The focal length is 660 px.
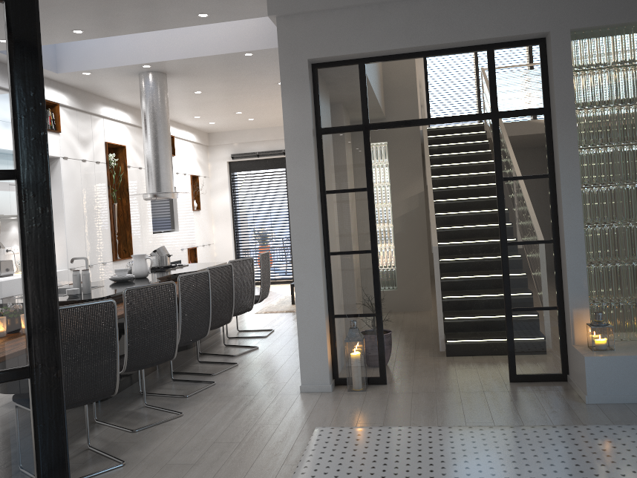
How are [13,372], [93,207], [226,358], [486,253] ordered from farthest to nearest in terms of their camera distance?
[93,207], [486,253], [226,358], [13,372]

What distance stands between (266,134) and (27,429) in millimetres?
12487

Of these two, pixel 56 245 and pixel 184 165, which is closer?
pixel 56 245

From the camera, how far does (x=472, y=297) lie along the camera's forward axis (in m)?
6.88

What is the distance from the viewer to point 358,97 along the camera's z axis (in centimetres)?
543

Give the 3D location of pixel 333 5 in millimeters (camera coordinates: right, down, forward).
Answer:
(121, -1857, 5176)

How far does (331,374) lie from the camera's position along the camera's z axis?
18.1ft

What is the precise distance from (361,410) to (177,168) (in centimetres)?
845

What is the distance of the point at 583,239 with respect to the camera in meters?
5.03

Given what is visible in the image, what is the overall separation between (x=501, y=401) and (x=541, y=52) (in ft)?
8.83

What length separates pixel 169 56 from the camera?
7531 mm

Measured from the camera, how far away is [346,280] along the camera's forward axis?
217 inches

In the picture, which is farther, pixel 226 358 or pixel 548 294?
pixel 226 358

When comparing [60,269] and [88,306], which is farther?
[60,269]

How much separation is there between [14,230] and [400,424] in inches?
133

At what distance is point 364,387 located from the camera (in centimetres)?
533

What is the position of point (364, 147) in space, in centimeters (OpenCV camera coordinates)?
(38, -76, 543)

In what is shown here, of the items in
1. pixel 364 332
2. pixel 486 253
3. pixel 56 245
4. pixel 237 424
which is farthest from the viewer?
pixel 56 245

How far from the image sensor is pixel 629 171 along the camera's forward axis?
16.6ft

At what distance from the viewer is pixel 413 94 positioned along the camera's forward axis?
17.6 ft

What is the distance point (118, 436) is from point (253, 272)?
118 inches

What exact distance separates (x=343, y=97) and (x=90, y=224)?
495 centimetres

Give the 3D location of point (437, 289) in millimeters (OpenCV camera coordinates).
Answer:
(1146, 481, 6408)
